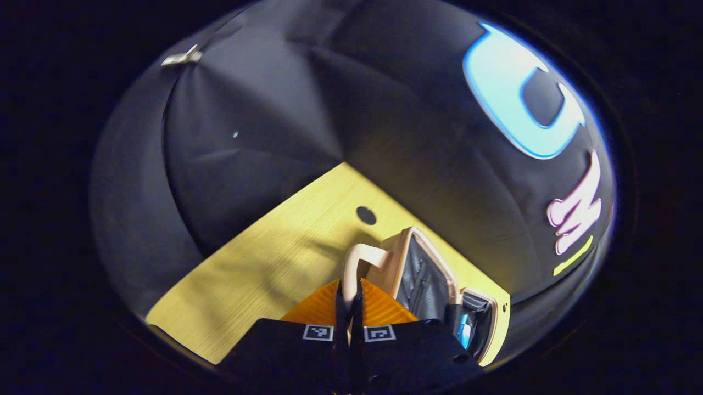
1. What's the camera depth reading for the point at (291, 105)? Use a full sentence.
In camera coordinates, the point at (291, 105) has a depth of 13.1 inches.
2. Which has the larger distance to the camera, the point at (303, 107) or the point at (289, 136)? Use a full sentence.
Comparing the point at (289, 136) and the point at (303, 107), the more distant object is the point at (289, 136).
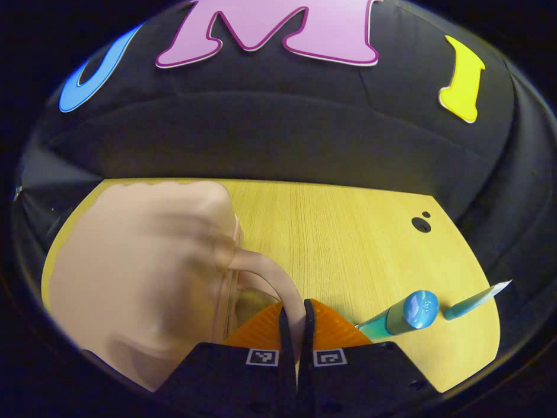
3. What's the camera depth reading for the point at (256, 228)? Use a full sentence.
In camera coordinates, the point at (256, 228) has a depth of 14.0 inches.
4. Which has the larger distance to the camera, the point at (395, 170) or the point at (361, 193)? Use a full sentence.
Comparing the point at (361, 193) and the point at (395, 170), the more distant object is the point at (361, 193).
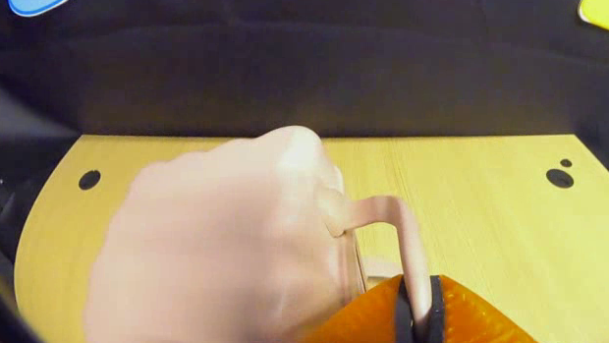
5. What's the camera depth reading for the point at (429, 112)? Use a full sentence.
In camera coordinates, the point at (429, 112) has a depth of 18.8 inches.
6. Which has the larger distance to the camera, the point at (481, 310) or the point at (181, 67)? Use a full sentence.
Comparing the point at (181, 67) and the point at (481, 310), the more distant object is the point at (181, 67).
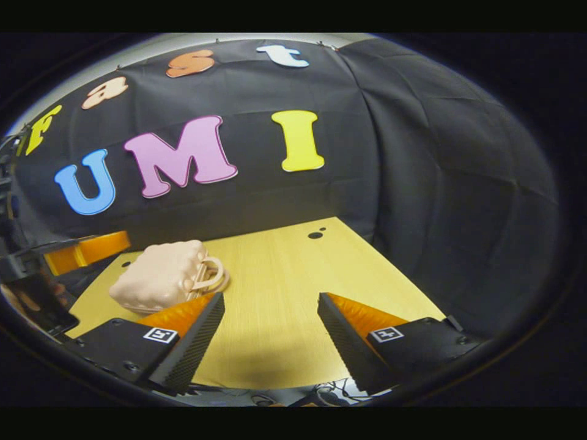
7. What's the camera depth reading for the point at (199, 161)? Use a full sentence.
In camera coordinates, the point at (199, 161) has a depth of 20.8 inches.
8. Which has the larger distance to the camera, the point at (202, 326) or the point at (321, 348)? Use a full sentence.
Comparing the point at (321, 348) and the point at (202, 326), the more distant object is the point at (321, 348).
